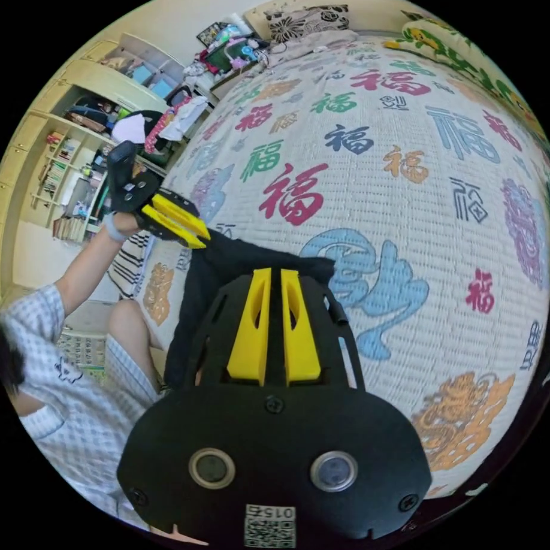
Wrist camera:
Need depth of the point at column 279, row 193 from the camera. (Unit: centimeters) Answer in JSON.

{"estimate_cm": 23.1}

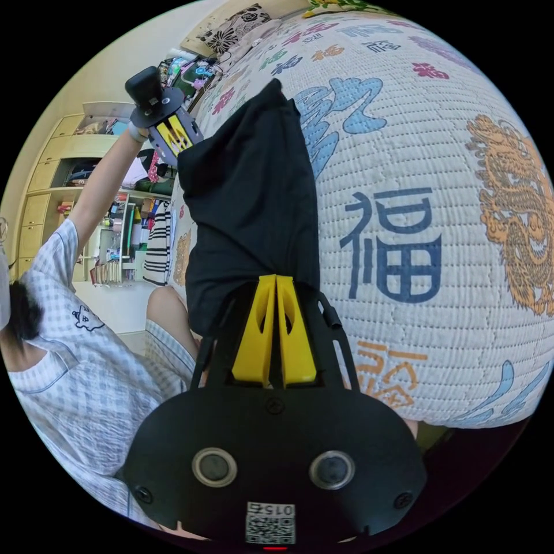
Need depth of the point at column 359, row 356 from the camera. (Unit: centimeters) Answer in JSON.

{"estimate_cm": 9.8}

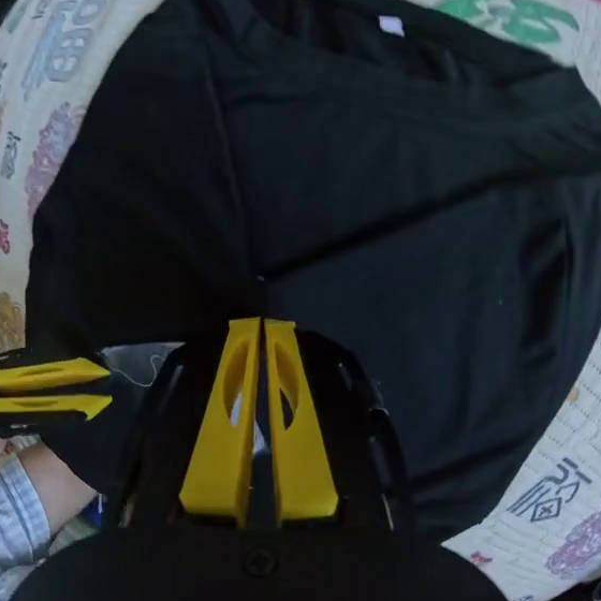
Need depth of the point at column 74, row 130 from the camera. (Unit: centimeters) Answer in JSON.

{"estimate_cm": 19.0}

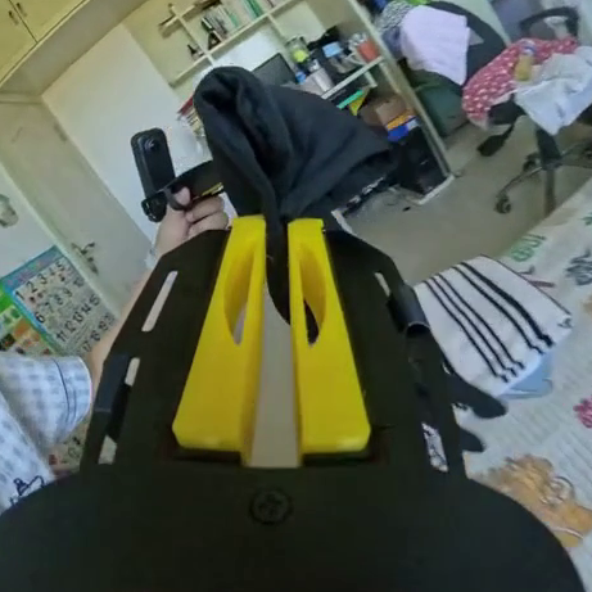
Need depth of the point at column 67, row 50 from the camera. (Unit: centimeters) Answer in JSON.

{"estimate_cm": 158.5}

